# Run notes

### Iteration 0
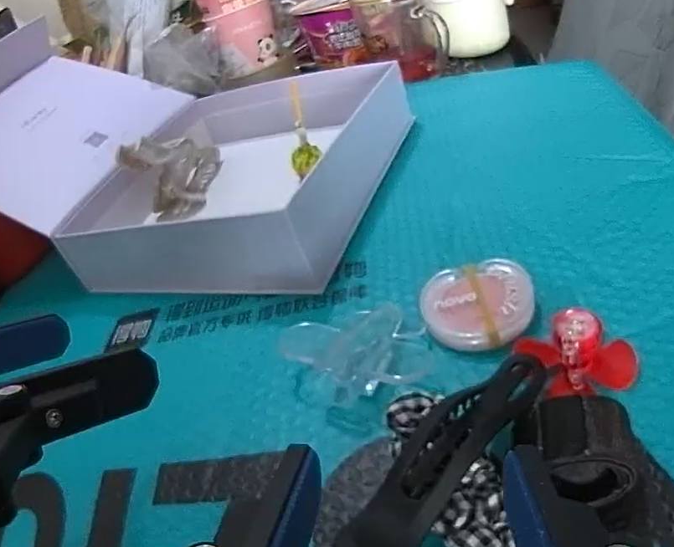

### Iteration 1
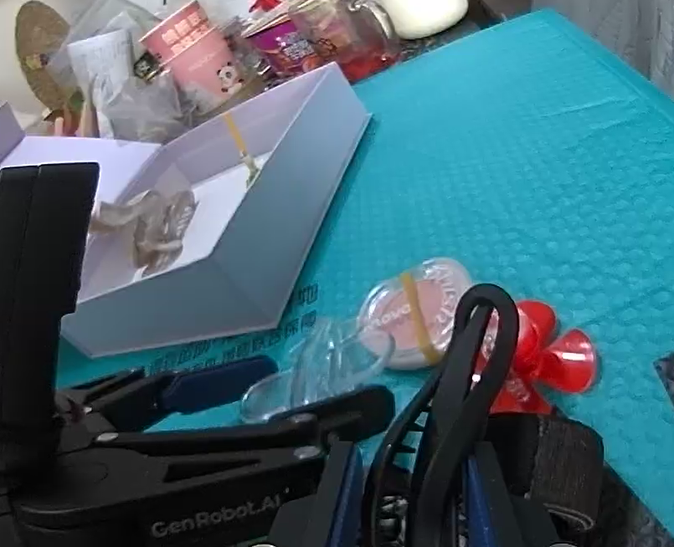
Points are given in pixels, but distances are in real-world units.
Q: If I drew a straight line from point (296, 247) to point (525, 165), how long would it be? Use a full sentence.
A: The Euclidean distance from point (296, 247) to point (525, 165) measures 5.5 inches.
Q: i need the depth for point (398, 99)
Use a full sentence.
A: Point (398, 99) lies at roughly 16.2 inches from the camera.
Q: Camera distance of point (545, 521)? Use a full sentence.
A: Looking through the camera, point (545, 521) is about 3.1 inches away.
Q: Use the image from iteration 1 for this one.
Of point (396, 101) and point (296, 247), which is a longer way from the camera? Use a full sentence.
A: Comparing point (396, 101) with point (296, 247), the object at greater depth is point (396, 101).
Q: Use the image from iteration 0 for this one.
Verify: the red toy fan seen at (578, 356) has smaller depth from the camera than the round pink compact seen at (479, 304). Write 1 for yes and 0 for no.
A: 1
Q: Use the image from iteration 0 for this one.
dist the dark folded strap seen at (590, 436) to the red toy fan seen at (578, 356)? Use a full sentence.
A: Taking depth into account, the dark folded strap seen at (590, 436) and the red toy fan seen at (578, 356) are 1.9 inches apart.
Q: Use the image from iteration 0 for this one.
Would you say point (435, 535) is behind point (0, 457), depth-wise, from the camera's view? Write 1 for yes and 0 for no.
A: 1
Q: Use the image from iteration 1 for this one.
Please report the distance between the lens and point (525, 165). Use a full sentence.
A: Point (525, 165) is at a depth of 10.3 inches.
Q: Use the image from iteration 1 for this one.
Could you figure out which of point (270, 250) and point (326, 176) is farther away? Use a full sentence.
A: Of the two, point (270, 250) and point (326, 176), the farther is point (326, 176).
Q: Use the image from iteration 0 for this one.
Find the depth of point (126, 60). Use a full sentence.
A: The range from the camera to point (126, 60) is 22.2 inches.
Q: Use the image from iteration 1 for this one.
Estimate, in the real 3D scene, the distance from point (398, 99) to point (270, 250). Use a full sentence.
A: Taking depth into account, point (398, 99) and point (270, 250) are 7.8 inches apart.
